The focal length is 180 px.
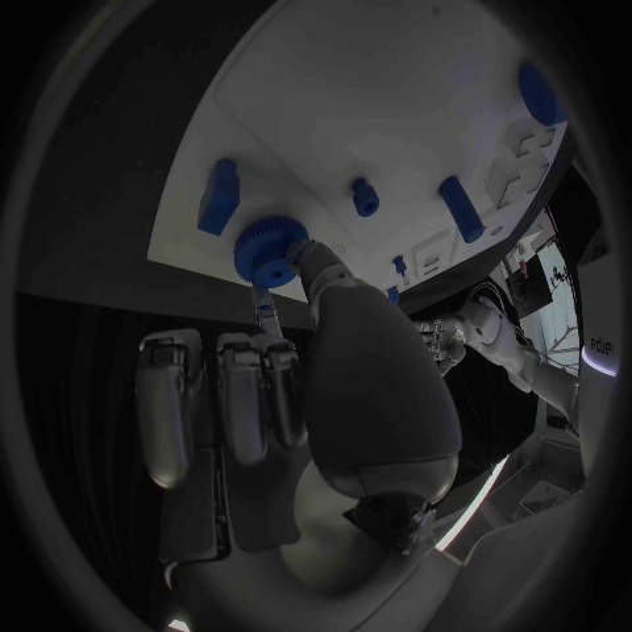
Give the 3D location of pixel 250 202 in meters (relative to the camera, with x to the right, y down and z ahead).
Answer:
(-0.038, -0.057, 0.098)

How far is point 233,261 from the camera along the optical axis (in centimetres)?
14.3

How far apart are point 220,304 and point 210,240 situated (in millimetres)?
109

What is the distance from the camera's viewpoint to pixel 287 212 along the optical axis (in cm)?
11.6

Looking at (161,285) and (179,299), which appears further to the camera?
(179,299)

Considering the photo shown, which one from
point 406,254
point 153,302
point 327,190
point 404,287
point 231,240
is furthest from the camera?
point 404,287

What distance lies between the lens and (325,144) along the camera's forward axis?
0.214ft

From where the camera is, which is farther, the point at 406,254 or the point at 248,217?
the point at 406,254

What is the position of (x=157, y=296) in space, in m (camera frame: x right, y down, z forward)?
(-0.170, -0.017, 0.149)

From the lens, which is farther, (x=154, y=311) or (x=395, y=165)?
(x=154, y=311)

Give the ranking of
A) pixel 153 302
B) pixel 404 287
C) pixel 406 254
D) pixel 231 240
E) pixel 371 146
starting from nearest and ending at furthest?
pixel 371 146 < pixel 231 240 < pixel 153 302 < pixel 406 254 < pixel 404 287

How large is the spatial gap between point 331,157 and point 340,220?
44 mm

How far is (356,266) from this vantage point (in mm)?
207

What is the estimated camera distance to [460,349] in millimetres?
320

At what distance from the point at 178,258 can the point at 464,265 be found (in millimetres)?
493

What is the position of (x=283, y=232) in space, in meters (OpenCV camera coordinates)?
(-0.020, -0.048, 0.119)

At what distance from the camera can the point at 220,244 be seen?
121mm

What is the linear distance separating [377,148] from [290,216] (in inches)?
2.82

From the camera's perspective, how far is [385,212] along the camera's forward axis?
0.373 feet

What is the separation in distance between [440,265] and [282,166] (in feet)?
0.916

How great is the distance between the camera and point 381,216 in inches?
4.61

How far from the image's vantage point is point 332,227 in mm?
138

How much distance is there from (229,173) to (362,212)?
7.0 centimetres
